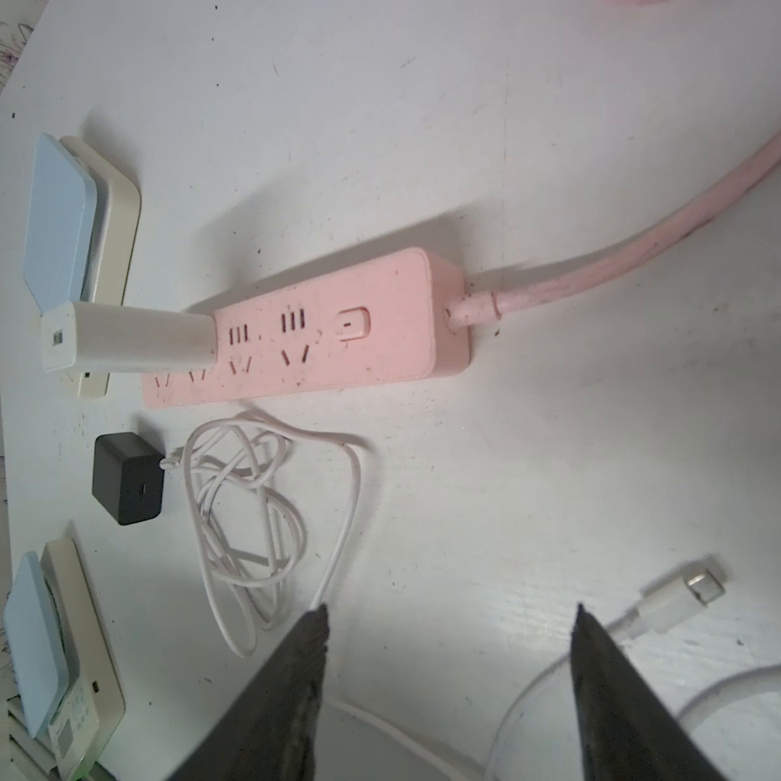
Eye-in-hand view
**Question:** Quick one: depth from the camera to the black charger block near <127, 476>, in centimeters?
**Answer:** 30.4 centimeters

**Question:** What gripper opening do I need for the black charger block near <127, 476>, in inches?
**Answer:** 2.1 inches

